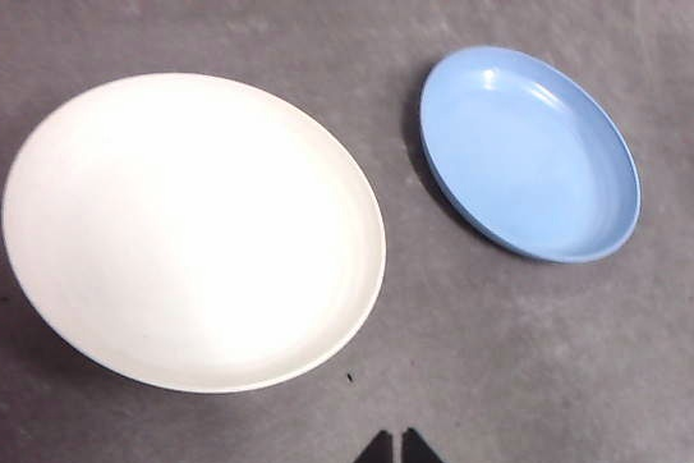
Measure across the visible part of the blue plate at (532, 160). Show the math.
Actual span ≈ 19.8 cm
Opposite edges: (436, 65), (618, 247)
Span in the image = √((618 − 436)² + (247 − 65)²) = 257 px
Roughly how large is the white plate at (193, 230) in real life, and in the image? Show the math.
Actual span ≈ 19.9 cm
Opposite edges: (4, 233), (382, 233)
Span in the image = 382 − 4 = 378 px
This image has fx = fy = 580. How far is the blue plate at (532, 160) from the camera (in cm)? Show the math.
Depth = focal length × actual span / span in the image = 580 × 19.8 / 257 = 44.7 cm
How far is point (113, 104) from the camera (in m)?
0.33
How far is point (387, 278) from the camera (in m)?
0.39
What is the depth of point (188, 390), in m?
0.28
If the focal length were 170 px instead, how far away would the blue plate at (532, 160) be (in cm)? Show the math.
Depth = focal length × actual span / span in the image = 170 × 19.8 / 257 = 13.1 cm
